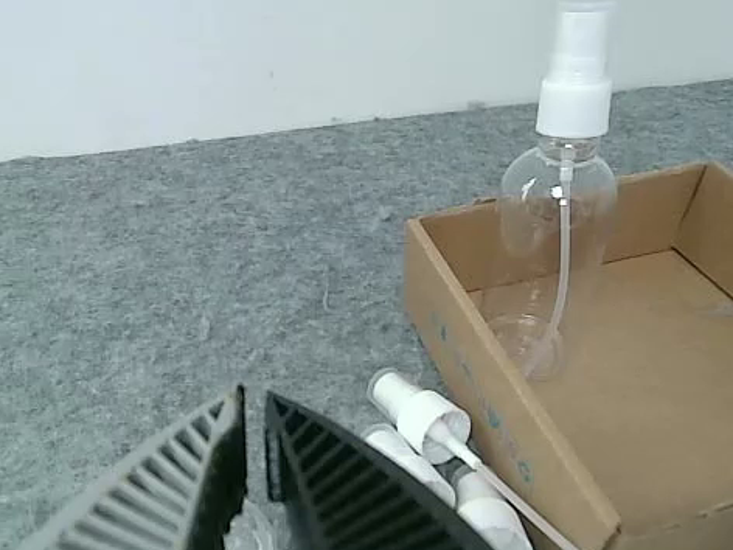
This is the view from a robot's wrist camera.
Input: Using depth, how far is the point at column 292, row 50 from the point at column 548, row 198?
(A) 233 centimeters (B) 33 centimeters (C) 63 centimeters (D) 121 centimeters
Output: B
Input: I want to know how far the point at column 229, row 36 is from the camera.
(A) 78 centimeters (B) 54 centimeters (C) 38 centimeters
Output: B
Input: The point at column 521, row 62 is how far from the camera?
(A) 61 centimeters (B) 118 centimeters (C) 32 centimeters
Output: A
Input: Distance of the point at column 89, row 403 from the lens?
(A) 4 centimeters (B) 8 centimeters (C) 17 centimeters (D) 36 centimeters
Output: D
